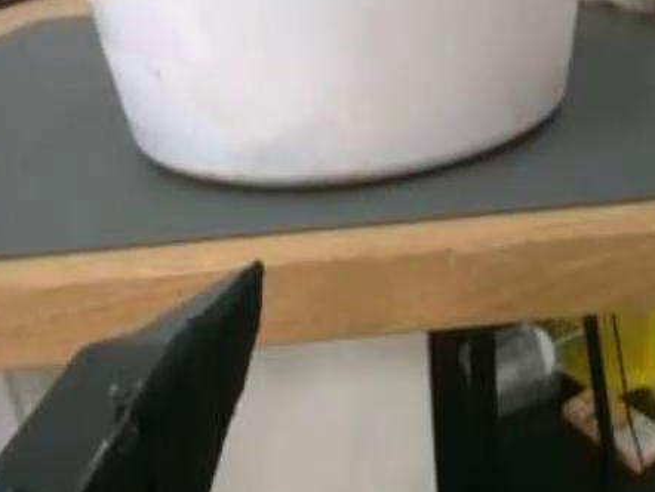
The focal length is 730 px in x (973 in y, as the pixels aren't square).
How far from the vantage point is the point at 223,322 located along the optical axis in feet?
0.409

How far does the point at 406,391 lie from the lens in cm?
104.0

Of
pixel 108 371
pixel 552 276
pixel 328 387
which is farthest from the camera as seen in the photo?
pixel 328 387

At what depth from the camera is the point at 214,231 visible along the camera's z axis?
0.268 metres

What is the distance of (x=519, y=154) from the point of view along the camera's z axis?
0.937ft

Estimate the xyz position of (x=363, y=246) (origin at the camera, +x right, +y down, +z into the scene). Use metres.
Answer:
(0.013, 0.000, 0.244)

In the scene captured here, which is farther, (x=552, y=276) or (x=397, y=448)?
(x=397, y=448)

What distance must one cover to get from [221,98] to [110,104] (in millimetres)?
167

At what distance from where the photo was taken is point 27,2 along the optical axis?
2.549ft

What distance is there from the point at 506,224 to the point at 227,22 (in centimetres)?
10.6

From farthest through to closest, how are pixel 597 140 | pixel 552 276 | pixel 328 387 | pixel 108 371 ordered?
pixel 328 387 > pixel 597 140 > pixel 552 276 > pixel 108 371

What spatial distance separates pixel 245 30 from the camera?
25.4 cm

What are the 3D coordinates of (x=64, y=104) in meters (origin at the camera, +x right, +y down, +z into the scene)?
(-0.136, -0.056, 0.425)

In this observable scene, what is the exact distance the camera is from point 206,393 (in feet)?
0.390

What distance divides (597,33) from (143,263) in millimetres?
299

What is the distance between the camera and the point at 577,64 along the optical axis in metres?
0.378

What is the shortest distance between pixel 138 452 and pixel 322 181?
0.605 feet

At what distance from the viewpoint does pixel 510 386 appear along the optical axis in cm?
141.6

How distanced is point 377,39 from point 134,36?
0.090m

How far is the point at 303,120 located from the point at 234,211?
0.037 m

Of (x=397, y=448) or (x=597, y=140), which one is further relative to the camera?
(x=397, y=448)

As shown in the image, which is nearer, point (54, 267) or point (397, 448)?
point (54, 267)

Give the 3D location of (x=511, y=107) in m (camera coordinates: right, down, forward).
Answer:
(0.074, -0.042, 0.282)
